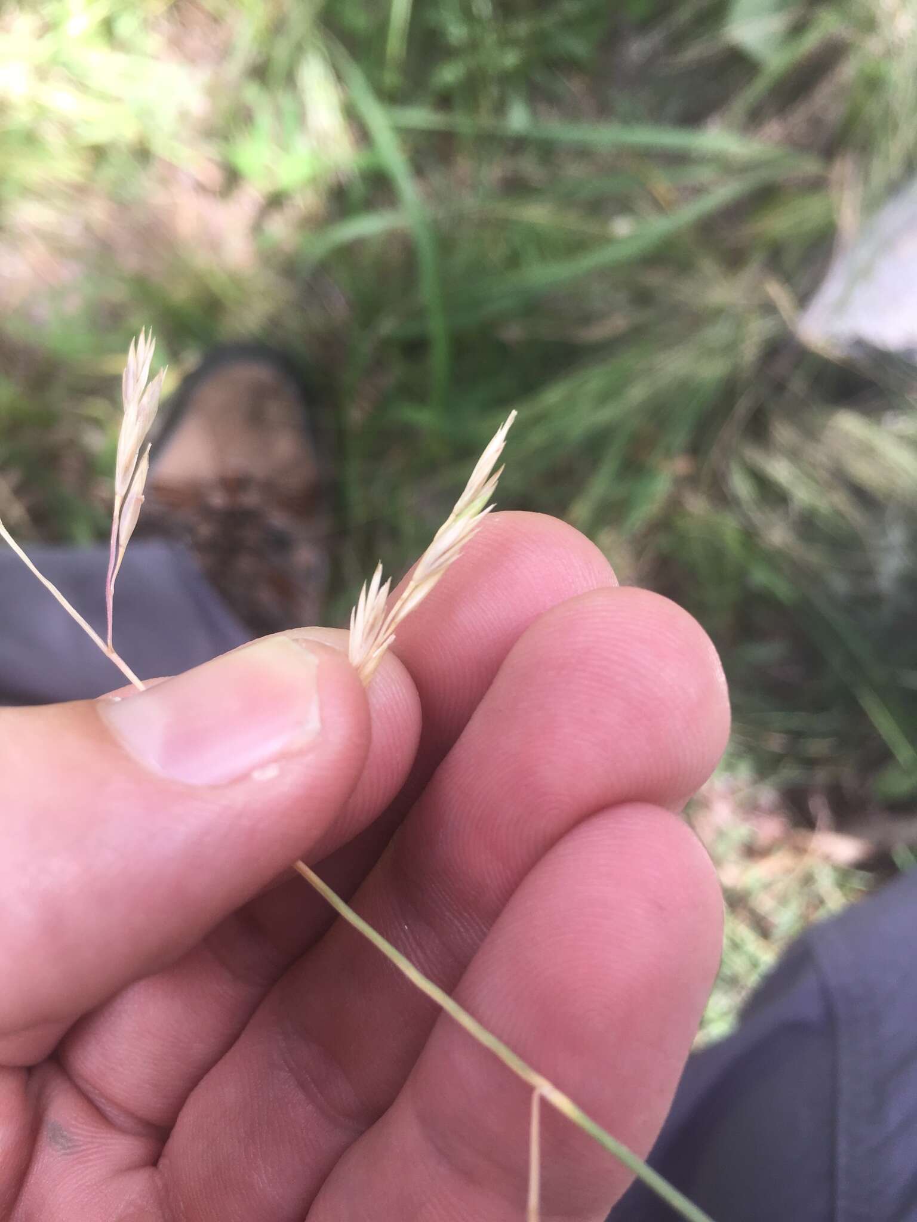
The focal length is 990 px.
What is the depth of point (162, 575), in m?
0.49
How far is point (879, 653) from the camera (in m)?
0.50
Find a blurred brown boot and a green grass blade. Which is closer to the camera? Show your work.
Blurred brown boot: pixel (243, 488), depth: about 62.4 cm
Green grass blade: pixel (598, 136), depth: about 50.1 cm
Compare the depths: 50.1 < 62.4
Closer to the camera: green grass blade
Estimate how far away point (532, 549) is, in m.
0.28
